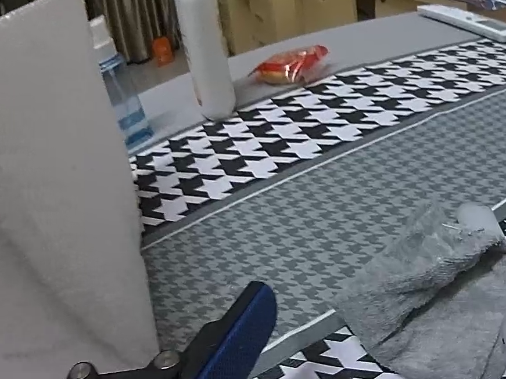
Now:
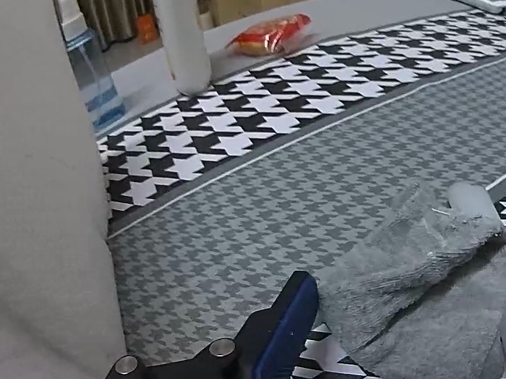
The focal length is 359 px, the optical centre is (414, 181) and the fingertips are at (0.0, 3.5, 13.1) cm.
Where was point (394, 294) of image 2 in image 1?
[408, 295]
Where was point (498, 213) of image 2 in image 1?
[501, 229]
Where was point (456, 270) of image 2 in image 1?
[462, 274]
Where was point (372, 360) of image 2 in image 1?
[388, 355]
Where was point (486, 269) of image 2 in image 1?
[489, 275]
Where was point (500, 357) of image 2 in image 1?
[502, 356]
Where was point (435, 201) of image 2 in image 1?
[445, 218]
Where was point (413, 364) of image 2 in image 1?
[425, 359]
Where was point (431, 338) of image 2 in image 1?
[441, 336]
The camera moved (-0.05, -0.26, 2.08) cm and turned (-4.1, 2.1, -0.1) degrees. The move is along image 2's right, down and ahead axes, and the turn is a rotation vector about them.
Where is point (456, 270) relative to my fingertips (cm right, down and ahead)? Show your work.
In image 1: (462, 274)
Lens distortion: too large to triangulate
Depth ≈ 12.2 cm
Right of the camera = (x - centre x) · depth / focal length = (456 - 414) · 12.2 / 359 = 1.4 cm
Down from the camera = (y - centre y) · depth / focal length = (270 - 181) · 12.2 / 359 = 3.0 cm
Offset = (right, down, depth) - fingertips = (1.4, 3.0, 12.2) - (0.0, 3.5, 13.1) = (1.4, -0.5, -0.9) cm
Between the fingers? yes
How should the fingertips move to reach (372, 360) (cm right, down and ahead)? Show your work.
In image 1: (388, 355)
Lens distortion: large, but it has little effect on this depth
Corrected for the turn = (388, 355) rotated by (4.1, -2.1, 0.1) degrees = (375, 325)
Parallax in y = 325 - 360 = -35 px
Pixels from centre = 325 - 181 = 144 px
Depth = (focal length · move down - pixels from centre · move ahead) / parallax = (359 · (-0.26) - 144 · 2.08) / (-35) = (-93.34 - 299.52) / (-35) = -392.86 / (-35) = 11.2 cm
Right of the camera ≈ -1.5 cm
Down from the camera ≈ 6.1 cm
Offset = (right, down, depth) - fingertips = (-1.5, 6.1, 11.2) - (0.0, 3.5, 13.1) = (-1.5, 2.6, -1.9) cm
Between the fingers? no
